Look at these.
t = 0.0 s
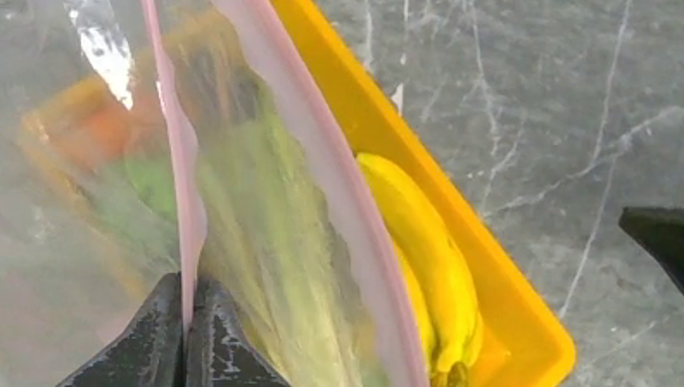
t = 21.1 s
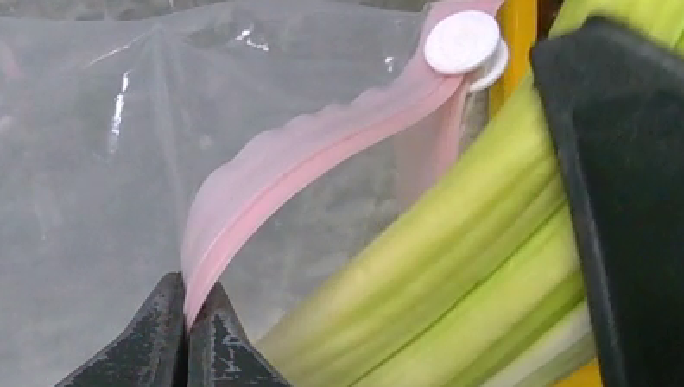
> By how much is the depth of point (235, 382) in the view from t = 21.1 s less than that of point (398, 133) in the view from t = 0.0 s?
0.488 meters
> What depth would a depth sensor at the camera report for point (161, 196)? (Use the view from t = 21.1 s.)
0.403 meters
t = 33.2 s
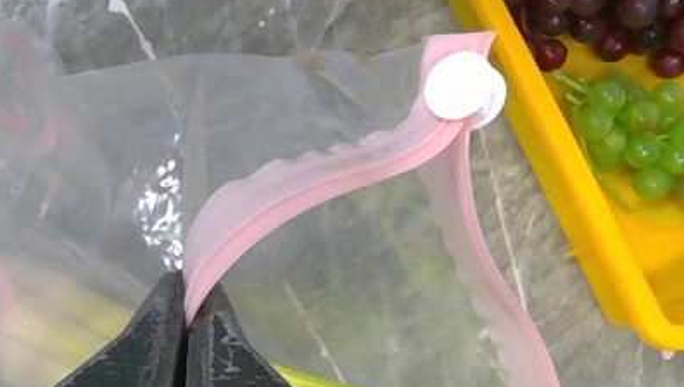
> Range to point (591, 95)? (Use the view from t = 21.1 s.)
0.125 meters
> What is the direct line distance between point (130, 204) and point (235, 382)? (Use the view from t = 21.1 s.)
0.331 meters
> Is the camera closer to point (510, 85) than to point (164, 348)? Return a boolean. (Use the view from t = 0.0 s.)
false
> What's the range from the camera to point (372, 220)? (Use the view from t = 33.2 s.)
0.449 meters
